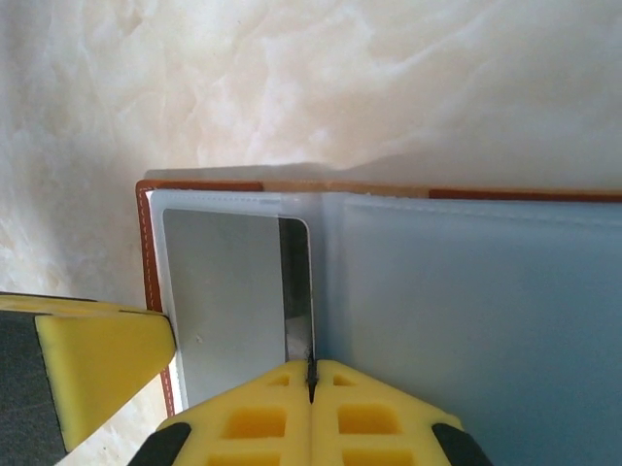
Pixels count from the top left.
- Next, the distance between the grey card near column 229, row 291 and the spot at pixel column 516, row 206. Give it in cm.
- 7.4 cm
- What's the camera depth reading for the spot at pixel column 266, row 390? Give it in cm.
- 7.5 cm
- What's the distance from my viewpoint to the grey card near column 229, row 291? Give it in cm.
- 10.6 cm
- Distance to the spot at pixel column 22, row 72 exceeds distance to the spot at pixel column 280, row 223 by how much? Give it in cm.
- 7.9 cm
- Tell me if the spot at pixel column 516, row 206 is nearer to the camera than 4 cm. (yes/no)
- no
